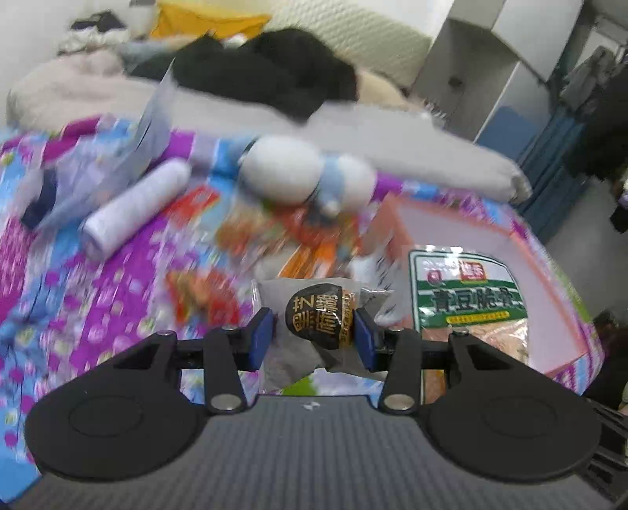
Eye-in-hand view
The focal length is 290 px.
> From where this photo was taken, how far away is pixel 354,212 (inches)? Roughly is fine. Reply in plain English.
It's about 20 in away.
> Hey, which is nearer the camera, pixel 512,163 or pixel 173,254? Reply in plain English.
Pixel 173,254, by the look of it.
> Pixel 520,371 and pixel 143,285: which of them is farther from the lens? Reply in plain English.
Pixel 143,285 is the more distant one.
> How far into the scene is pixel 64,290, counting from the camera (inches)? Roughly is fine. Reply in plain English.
Maybe 10 in.
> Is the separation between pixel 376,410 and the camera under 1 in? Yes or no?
no
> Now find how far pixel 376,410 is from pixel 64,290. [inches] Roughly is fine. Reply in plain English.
They're about 14 in apart.
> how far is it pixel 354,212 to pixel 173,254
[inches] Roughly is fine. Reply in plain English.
About 12 in apart.
